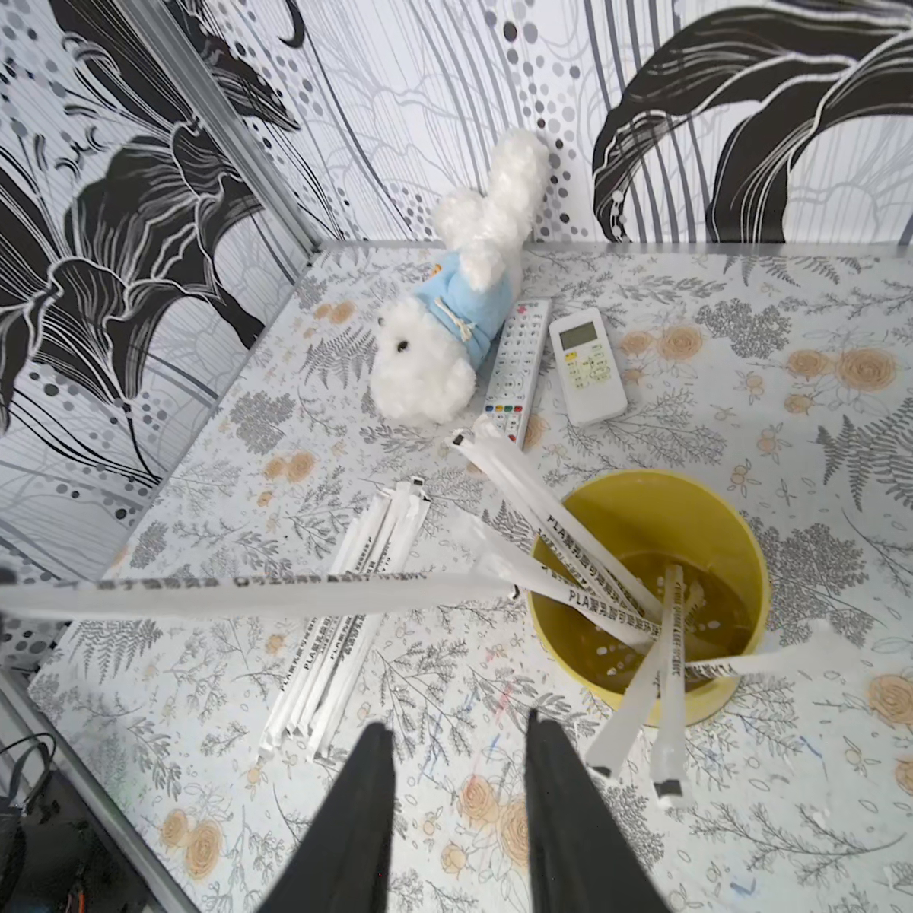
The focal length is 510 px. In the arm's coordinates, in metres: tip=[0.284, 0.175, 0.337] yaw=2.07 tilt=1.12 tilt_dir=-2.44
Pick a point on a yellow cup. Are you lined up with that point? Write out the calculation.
Yellow cup: pixel (654, 484)
Where the gripper would land if lowered vertically: (643, 823)
Offset right in the image ≈ 0.048 m
Offset up in the image ≈ 0.141 m
Image right, in the arm's axes = (cos(yaw), sin(yaw)) = (cos(2.07), sin(2.07)) = (-0.479, 0.878)
Image up, in the arm's axes = (-sin(yaw), cos(yaw)) = (-0.878, -0.479)
Move = offset right × image right + offset up × image up = 0.048 × (-0.479, 0.878) + 0.141 × (-0.878, -0.479) = (-0.147, -0.025) m
New position = tip + move = (0.284, 0.175) + (-0.147, -0.025) = (0.137, 0.150) m
Length of the move = √((-0.147)² + (-0.025)²) = 0.149 m
Lined up (within 0.02 m)? 0.149 ≥ 0.02, so no
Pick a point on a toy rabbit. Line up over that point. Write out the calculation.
Toy rabbit: pixel (431, 371)
Where the gripper would land if lowered vertically: (643, 823)
Offset right in the image ≈ -0.125 m
Offset up in the image ≈ 0.337 m
Image right, in the arm's axes = (cos(yaw), sin(yaw)) = (cos(2.07), sin(2.07)) = (-0.479, 0.878)
Image up, in the arm's axes = (-sin(yaw), cos(yaw)) = (-0.878, -0.479)
Move = offset right × image right + offset up × image up = -0.125 × (-0.479, 0.878) + 0.337 × (-0.878, -0.479) = (-0.236, -0.271) m
New position = tip + move = (0.284, 0.175) + (-0.236, -0.271) = (0.048, -0.096) m
Length of the move = √((-0.236)² + (-0.271)²) = 0.359 m
Lined up to begin with (within 0.02 m)? 0.359 ≥ 0.02, so no
